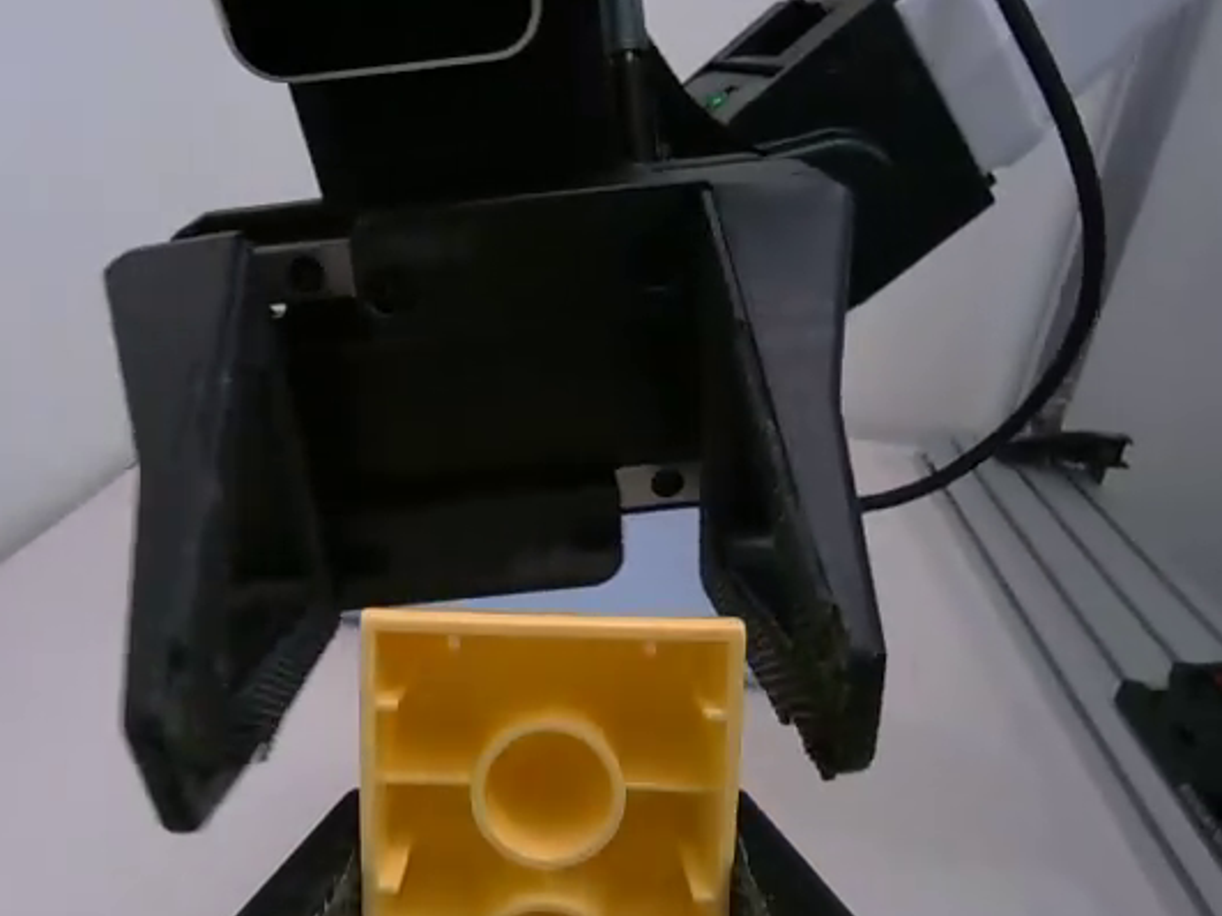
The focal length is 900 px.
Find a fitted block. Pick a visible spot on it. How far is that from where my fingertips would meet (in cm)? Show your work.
Where the fingertips would meet: pixel (532, 841), depth: about 9.5 cm
Fitted block: pixel (551, 758), depth: about 7.8 cm
Forward = object depth - fingertip depth = 7.8 - 9.5 = -1.7 cm
Right of the fingertips: about 0.1 cm
Down from the fingertips: about -1.3 cm
Straight-line distance = sqrt(forward^2 + right^2 + down^2) = sqrt((-1.7)^2 + 0.1^2 + (-1.3)^2) = 2.1 cm
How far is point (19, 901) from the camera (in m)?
0.363
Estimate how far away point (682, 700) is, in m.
0.077
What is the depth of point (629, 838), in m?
0.078
